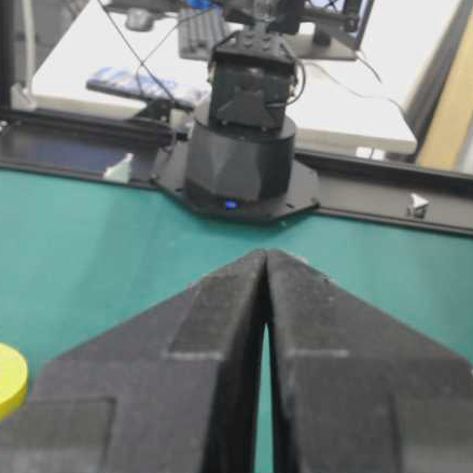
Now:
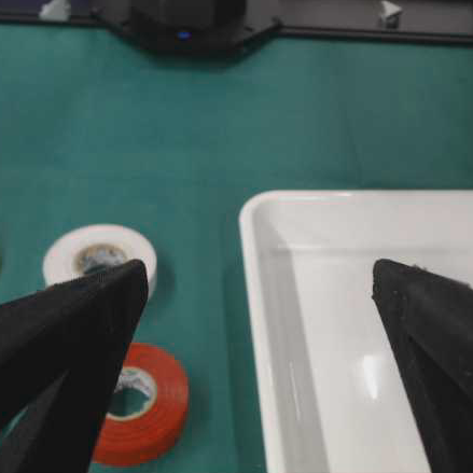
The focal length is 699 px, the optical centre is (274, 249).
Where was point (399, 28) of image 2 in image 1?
[425, 218]
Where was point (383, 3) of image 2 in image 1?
[411, 196]
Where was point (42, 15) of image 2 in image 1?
[106, 176]
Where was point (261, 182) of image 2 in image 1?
hidden
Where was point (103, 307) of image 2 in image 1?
on the gripper
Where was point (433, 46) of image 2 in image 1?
[456, 238]
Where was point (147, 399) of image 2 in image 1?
out of view
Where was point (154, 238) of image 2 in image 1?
hidden
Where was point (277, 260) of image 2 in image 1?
hidden
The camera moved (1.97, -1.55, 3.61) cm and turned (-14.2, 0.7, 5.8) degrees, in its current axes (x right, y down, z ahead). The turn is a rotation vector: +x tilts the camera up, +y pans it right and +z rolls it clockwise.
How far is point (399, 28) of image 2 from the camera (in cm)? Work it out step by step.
Same point in image 1: (425, 218)
Lens distortion: small
With the camera's turn undone = (425, 218) rotated by (14.2, -0.7, -5.8) degrees = (410, 24)
Shift in x = 410 - 399 = 11 px
Pixels from centre = 410 - 274 = 136 px
Depth = (focal length * move right - pixels from centre * move ahead) / shift = (699 * 1.97 - 136 * 3.61) / 11 = (1377.03 - 490.96) / 11 = 886.07 / 11 = 80.6 cm
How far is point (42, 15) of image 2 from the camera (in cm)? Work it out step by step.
Same point in image 1: (106, 176)
Lens distortion: small
With the camera's turn undone = (106, 176) rotated by (14.2, -0.7, -5.8) degrees = (71, 12)
Shift in x = 71 - 42 = 29 px
Pixels from centre = 71 - 274 = -203 px
Depth = (focal length * move right - pixels from centre * move ahead) / shift = (699 * 1.97 - (-203) * 3.61) / 29 = (1377.03 - (-732.83)) / 29 = 2109.86 / 29 = 72.8 cm
